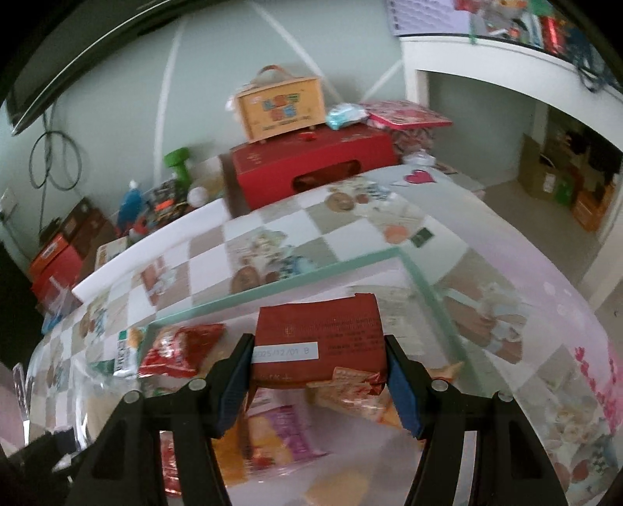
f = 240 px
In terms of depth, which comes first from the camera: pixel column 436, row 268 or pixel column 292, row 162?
pixel column 436, row 268
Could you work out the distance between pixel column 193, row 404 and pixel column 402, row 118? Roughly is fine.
60 cm
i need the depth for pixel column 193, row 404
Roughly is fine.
6 cm
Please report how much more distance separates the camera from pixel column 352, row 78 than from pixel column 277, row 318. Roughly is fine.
41 cm
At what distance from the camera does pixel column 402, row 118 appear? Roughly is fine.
44 cm
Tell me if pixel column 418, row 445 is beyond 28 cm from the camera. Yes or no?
no
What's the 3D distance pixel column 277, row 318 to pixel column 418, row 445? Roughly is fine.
14 cm
